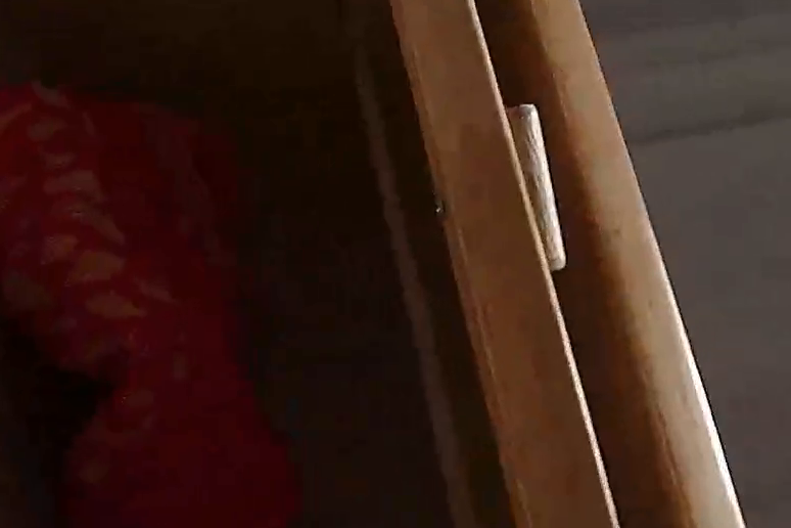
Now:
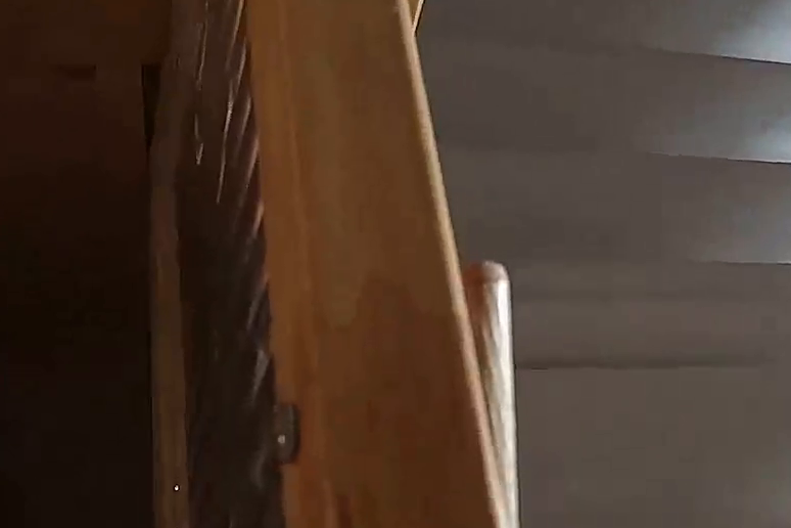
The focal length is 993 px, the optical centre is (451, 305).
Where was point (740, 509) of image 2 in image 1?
out of view
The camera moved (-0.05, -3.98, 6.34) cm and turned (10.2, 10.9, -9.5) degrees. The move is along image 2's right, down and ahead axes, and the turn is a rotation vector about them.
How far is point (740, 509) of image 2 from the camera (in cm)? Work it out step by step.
Same point in image 1: out of view, so can't triangulate
Estimated depth ≈ 127.1 cm
